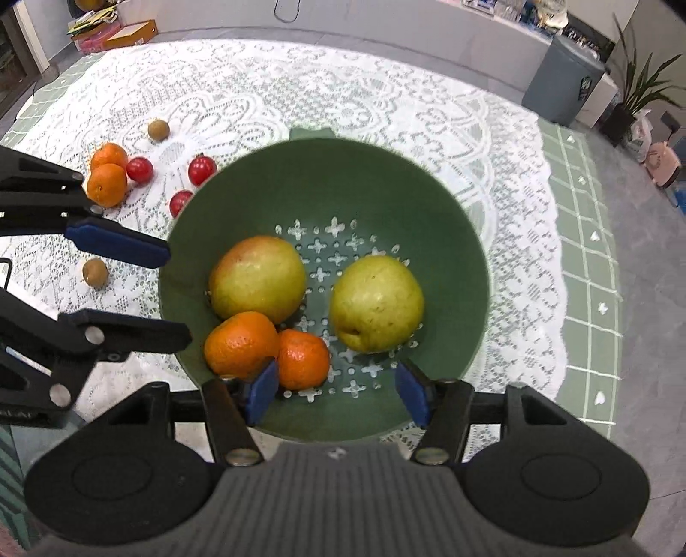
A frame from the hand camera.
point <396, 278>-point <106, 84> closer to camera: Point <396, 278>.
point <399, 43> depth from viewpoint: 114.8 cm.
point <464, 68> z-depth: 115.3 cm.
